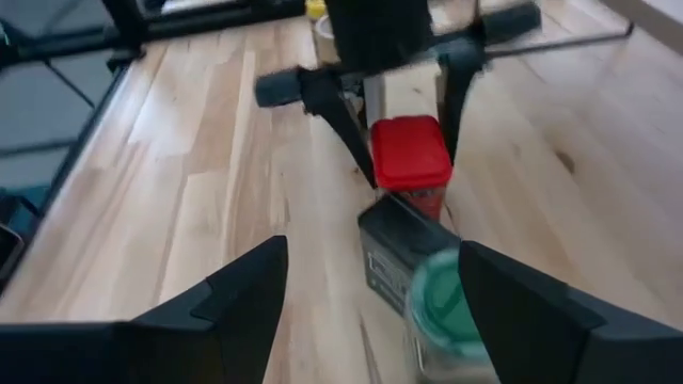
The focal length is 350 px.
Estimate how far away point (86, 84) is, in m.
0.529
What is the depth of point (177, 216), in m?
0.322
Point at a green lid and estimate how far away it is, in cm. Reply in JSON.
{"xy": [440, 309], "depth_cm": 13.2}
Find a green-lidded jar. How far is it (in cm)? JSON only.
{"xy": [444, 345], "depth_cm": 12.4}
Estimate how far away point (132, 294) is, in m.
0.274
